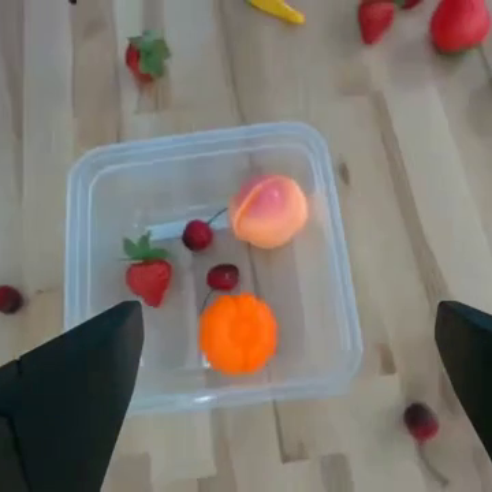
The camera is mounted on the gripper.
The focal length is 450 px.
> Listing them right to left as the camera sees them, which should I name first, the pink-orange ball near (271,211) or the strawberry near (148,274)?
the pink-orange ball
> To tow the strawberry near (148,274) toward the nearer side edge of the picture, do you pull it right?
no
